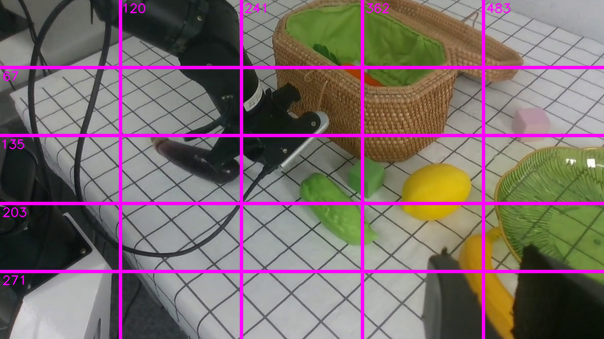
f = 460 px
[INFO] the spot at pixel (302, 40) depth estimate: 73.5 cm
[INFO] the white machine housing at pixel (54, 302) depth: 57.3 cm
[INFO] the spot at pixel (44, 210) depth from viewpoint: 54.9 cm
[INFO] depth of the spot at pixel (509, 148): 66.0 cm
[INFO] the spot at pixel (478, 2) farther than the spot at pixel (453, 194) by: 39.0 cm
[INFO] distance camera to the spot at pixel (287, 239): 59.0 cm
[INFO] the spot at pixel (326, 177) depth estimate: 60.4 cm
